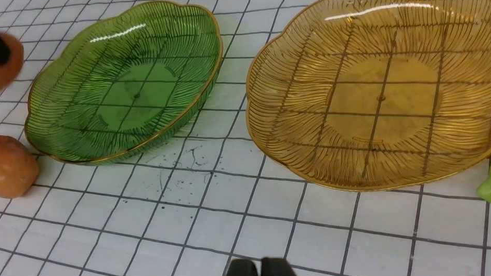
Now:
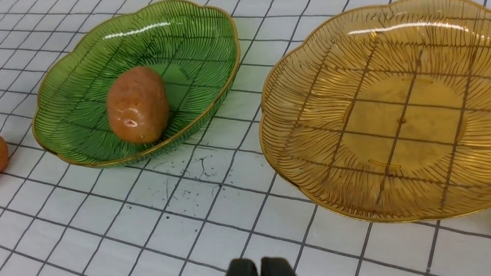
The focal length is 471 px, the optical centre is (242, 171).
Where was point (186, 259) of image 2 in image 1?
[184, 245]
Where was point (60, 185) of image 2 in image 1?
[56, 186]
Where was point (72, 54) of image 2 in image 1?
[59, 61]
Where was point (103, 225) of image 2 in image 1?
[101, 220]
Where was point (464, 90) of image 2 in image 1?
[438, 65]
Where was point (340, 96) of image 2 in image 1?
[322, 80]
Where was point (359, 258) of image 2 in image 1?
[349, 229]
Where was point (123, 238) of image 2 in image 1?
[120, 230]
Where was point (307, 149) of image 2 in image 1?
[293, 132]
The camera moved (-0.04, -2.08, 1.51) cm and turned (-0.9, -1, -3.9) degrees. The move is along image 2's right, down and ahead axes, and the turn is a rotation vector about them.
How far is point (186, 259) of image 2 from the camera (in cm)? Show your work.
Same point in image 1: (184, 245)
Lens distortion: small
Corrected for the turn = (184, 245) rotated by (0.9, 1, 3.9) degrees = (188, 233)
Shift in y = 233 − 259 = -26 px
Pixels from centre = 233 − 171 = 62 px
Depth = (focal length × move down − pixels from centre × move ahead) / shift = (471 × (-2.08) − 62 × 1.51) / (-26) = (-979.68 − 93.62) / (-26) = -1073.3 / (-26) = 41.3 cm
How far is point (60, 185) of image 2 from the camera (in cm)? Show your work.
Same point in image 1: (56, 186)
Lens distortion: small
Corrected for the turn = (56, 186) rotated by (0.9, 1, 3.9) degrees = (65, 166)
Shift in y = 166 − 185 = -19 px
Pixels from centre = 166 − 171 = -5 px
Depth = (focal length × move down − pixels from centre × move ahead) / shift = (471 × (-2.08) − (-5) × 1.51) / (-19) = (-979.68 − (-7.55)) / (-19) = -972.13 / (-19) = 51.2 cm
